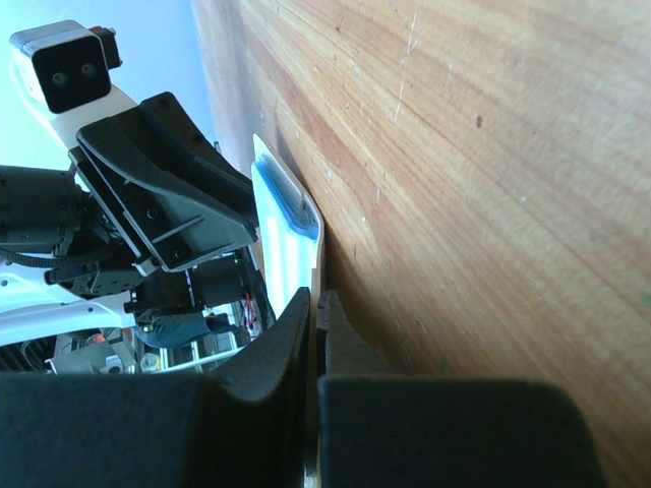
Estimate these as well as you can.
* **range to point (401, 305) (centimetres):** 11.0
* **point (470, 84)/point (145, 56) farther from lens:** point (145, 56)
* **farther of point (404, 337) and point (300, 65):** point (300, 65)
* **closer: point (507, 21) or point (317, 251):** point (507, 21)
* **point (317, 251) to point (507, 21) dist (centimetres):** 11.1
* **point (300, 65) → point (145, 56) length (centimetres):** 63.1
